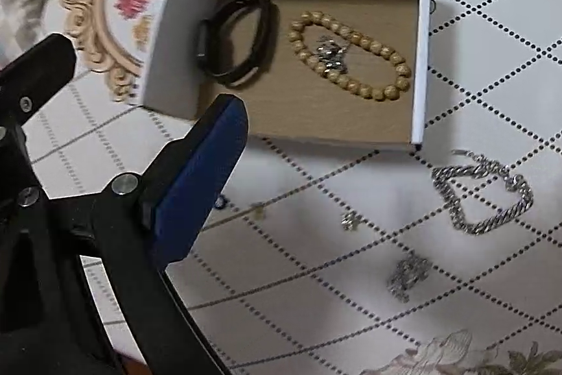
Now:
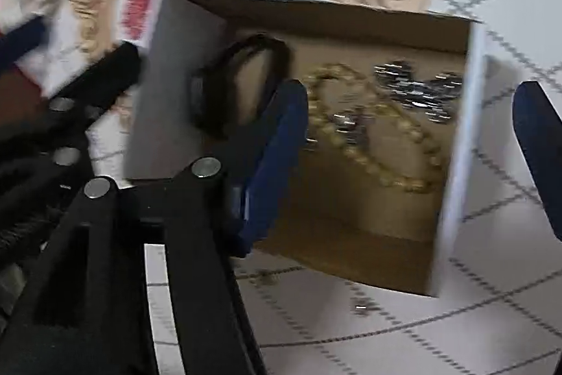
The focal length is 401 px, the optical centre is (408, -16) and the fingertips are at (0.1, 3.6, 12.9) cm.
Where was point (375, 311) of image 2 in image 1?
[363, 224]
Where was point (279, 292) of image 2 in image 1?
[274, 223]
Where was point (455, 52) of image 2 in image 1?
out of view
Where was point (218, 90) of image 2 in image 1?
[215, 45]
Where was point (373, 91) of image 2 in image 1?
[346, 28]
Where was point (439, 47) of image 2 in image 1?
out of view
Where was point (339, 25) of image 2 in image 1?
out of view
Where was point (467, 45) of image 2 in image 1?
out of view
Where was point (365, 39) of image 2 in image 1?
out of view
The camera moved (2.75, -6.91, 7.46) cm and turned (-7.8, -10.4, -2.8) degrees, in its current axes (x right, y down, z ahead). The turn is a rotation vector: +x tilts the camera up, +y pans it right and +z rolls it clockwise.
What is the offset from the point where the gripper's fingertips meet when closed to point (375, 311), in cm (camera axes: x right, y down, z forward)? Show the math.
In image 1: (363, 224)
Lens distortion: too large to triangulate
Depth by eye: about 18.0 cm
Right of the camera: about -2.0 cm
Down from the camera: about 19.7 cm
From the fingertips = (right, down, depth) - fingertips = (-2.0, 19.7, 18.0) - (0.1, 3.6, 12.9) = (-2.1, 16.1, 5.1) cm
Between the fingers? no
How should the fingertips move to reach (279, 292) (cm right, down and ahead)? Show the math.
In image 1: (274, 223)
Lens distortion: too large to triangulate
Depth by eye: about 19.1 cm
Right of the camera: about -8.3 cm
Down from the camera: about 19.8 cm
From the fingertips = (right, down, depth) - fingertips = (-8.3, 19.8, 19.1) - (0.1, 3.6, 12.9) = (-8.4, 16.2, 6.2) cm
Between the fingers? no
